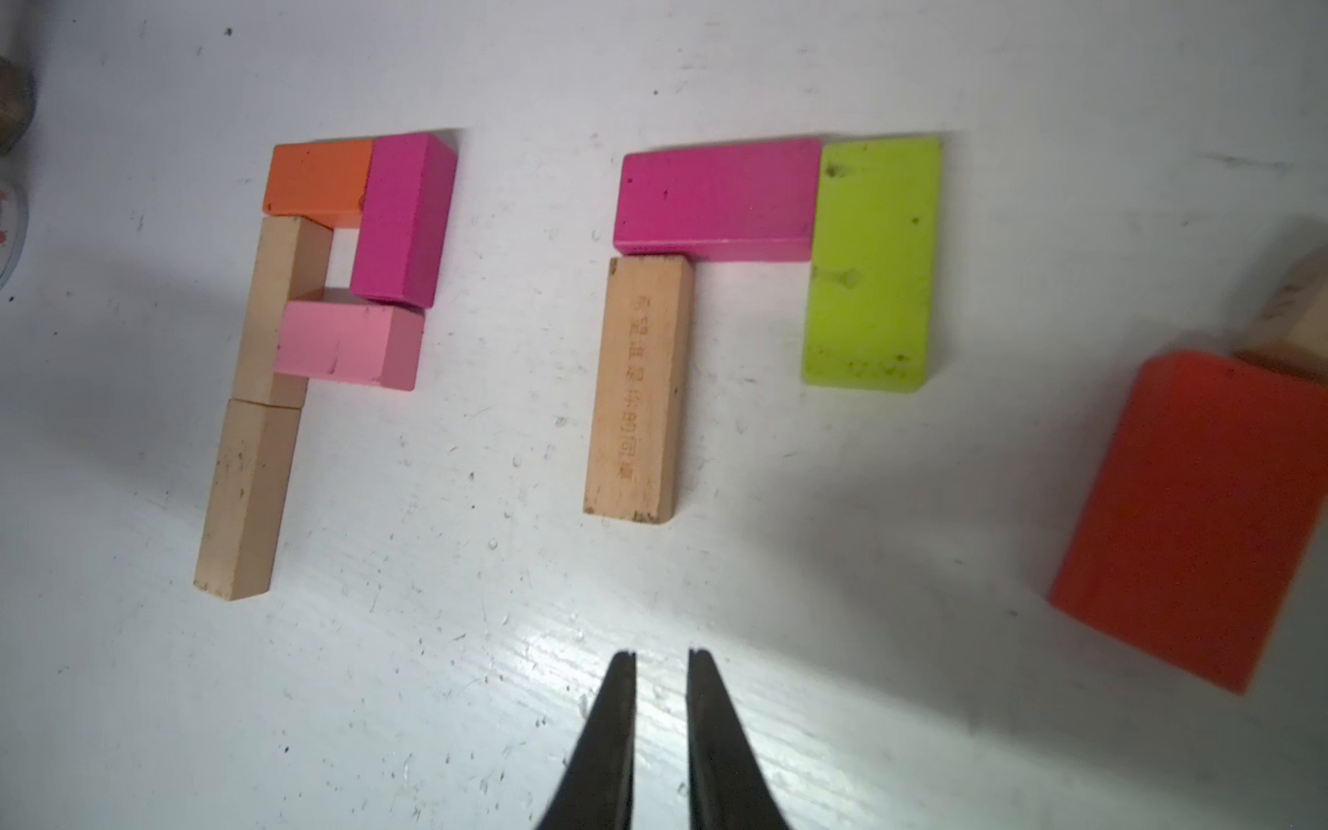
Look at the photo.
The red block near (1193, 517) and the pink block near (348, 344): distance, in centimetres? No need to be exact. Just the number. 25
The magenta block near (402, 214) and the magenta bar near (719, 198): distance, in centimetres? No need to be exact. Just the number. 12
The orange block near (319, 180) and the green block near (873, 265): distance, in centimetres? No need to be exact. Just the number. 21
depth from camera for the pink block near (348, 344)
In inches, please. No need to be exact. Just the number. 7
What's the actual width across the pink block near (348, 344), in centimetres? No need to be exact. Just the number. 3
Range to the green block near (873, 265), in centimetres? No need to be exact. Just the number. 12
